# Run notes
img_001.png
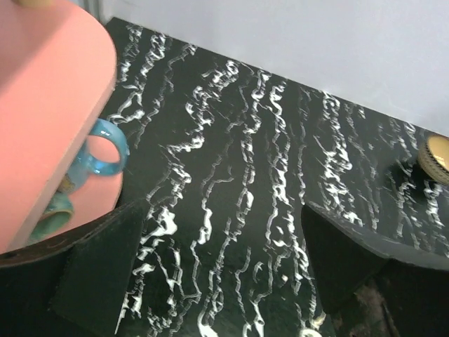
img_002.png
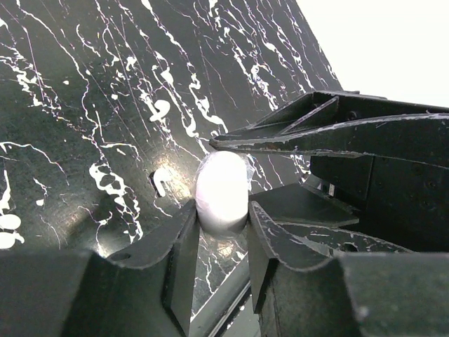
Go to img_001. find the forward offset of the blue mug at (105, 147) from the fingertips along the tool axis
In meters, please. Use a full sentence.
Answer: Projected onto the approach axis, the distance from the fingertips to the blue mug at (105, 147) comes to 0.17 m.
